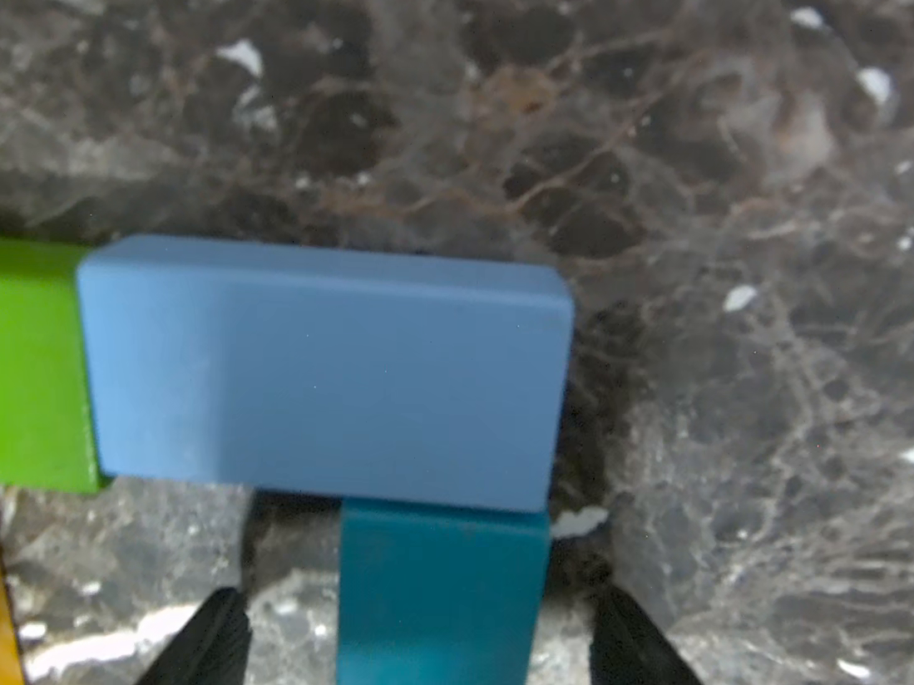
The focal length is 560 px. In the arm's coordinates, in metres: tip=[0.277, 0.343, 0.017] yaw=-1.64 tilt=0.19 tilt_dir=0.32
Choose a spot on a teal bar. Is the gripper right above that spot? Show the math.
Teal bar: at (437, 640)
Spot straight below the gripper: (418, 604)
Gap right in the image ≈ 0.004 m
Gap up in the image ≈ 0.004 m
Image right, in the arm's axes = (cos(yaw), sin(yaw)) = (cos(-1.64), sin(-1.64)) = (-0.069, -0.998)
Image up, in the arm's axes = (-sin(yaw), cos(yaw)) = (0.998, -0.069)
Move = gap right × image right + gap up × image up = 0.004 × (-0.069, -0.998) + 0.004 × (0.998, -0.069) = (0.004, -0.004) m
Goal = tip + move = (0.277, 0.343) + (0.004, -0.004) = (0.281, 0.339) m
Distance to move = √(0.004² + (-0.004)²) = 0.006 m
Lined up (within 0.02 m)? 0.006 < 0.02, so yes
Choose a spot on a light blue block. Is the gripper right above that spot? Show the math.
Light blue block: at (323, 370)
Spot straight below the gripper: (418, 604)
Gap right in the image ≈ -0.011 m
Gap up in the image ≈ 0.046 m
Image right, in the arm's axes = (cos(yaw), sin(yaw)) = (cos(-1.64), sin(-1.64)) = (-0.069, -0.998)
Image up, in the arm's axes = (-sin(yaw), cos(yaw)) = (0.998, -0.069)
Move = gap right × image right + gap up × image up = -0.011 × (-0.069, -0.998) + 0.046 × (0.998, -0.069) = (0.047, 0.008) m
Goal = tip + move = (0.277, 0.343) + (0.047, 0.008) = (0.324, 0.351) m
Distance to move = √(0.047² + 0.008²) = 0.048 m
Lined up (within 0.02 m)? 0.048 ≥ 0.02, so no
